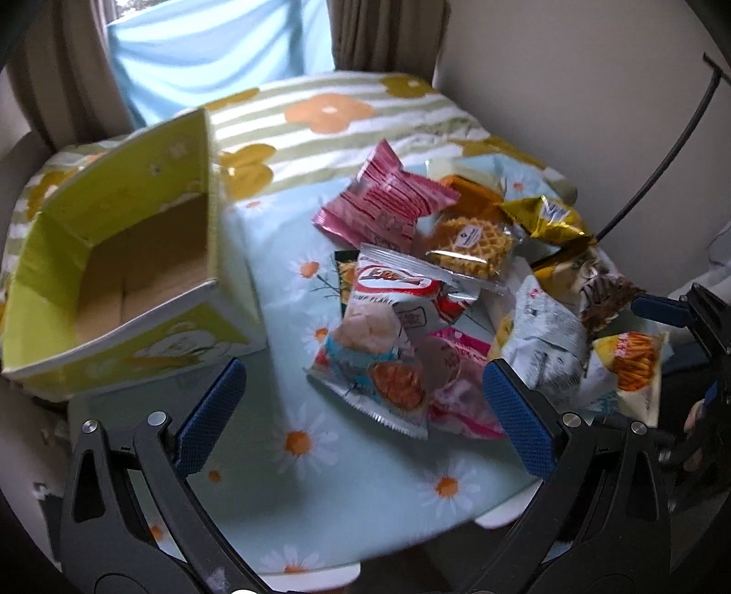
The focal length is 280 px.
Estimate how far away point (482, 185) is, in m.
0.299
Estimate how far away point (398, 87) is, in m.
0.925
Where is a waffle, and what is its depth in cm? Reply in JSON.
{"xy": [478, 254], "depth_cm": 24.8}
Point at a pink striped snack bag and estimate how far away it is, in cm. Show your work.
Location: (379, 209)
Edges: (353, 179), (414, 233)
Span in pixels = sqrt((414 - 353)^2 + (233 - 179)^2) = 81 px
True span: about 8.0 cm
Distance from the camera = focal length * true span / span in pixels = 280 * 8.0 / 81 = 27.7 cm
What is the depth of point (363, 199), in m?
0.267
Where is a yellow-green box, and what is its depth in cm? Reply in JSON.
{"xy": [130, 287], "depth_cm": 25.5}
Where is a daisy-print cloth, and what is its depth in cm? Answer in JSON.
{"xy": [303, 481], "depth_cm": 18.0}
